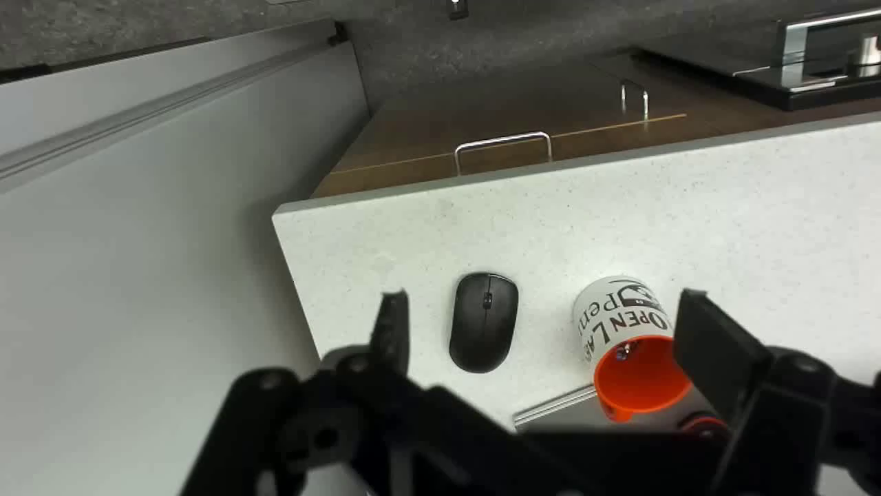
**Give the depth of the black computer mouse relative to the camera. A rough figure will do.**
Around 49 centimeters.

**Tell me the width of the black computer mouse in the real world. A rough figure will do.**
Around 6 centimeters.

